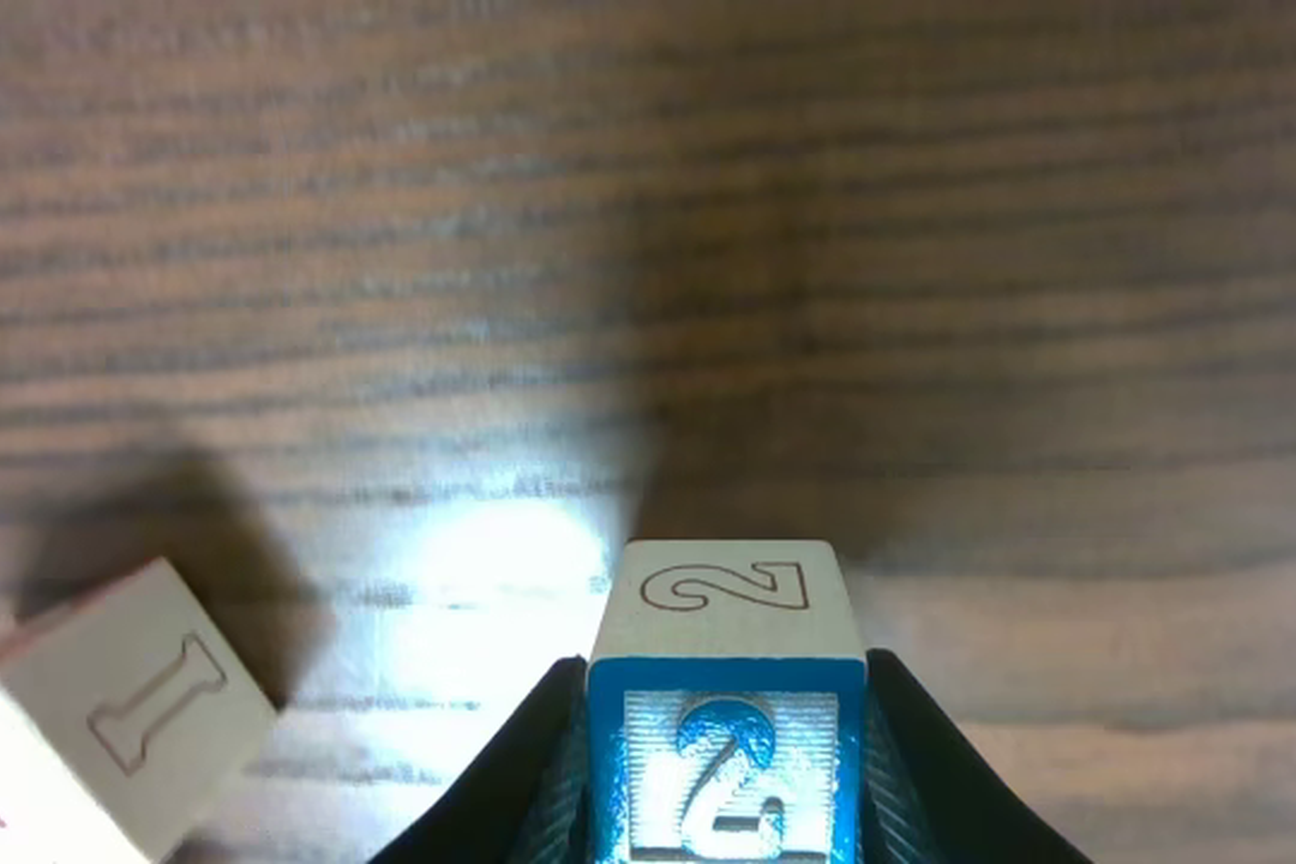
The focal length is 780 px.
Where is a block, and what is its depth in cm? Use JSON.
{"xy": [728, 656], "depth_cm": 8.0}
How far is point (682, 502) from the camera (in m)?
0.109
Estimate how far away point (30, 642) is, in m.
0.091
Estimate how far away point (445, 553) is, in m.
0.111
